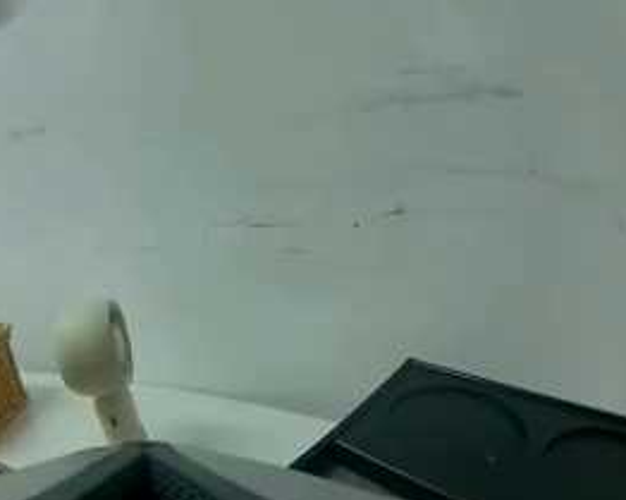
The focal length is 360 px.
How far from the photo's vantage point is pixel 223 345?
0.352 m

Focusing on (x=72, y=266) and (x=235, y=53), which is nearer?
(x=235, y=53)

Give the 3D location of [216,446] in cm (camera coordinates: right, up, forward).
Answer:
(-7.3, -17.4, 28.8)

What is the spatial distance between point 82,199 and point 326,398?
1.082 feet

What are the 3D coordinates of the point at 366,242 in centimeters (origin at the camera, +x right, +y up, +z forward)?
(4.4, 0.6, 32.0)

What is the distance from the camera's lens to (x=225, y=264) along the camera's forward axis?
1.099 ft

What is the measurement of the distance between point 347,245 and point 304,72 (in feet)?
0.475

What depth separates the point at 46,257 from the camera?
0.353 metres

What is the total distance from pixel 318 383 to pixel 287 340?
0.053m

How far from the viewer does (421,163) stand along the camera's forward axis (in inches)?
11.98

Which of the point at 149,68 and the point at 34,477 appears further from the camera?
the point at 149,68

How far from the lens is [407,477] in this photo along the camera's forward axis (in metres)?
0.179

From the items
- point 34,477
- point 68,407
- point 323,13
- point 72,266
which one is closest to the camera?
point 34,477

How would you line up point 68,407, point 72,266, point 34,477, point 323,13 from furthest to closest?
1. point 72,266
2. point 68,407
3. point 323,13
4. point 34,477

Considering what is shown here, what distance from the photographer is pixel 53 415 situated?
0.296m

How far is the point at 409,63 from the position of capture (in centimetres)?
28.9

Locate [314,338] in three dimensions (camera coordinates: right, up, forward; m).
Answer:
(0.003, -0.080, 0.341)

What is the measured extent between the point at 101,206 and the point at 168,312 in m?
0.136

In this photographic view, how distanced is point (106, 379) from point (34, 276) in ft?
0.887

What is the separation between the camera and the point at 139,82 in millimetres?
304

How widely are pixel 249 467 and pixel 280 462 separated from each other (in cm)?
21.9

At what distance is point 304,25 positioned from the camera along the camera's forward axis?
0.941ft

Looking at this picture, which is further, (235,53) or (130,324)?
(130,324)
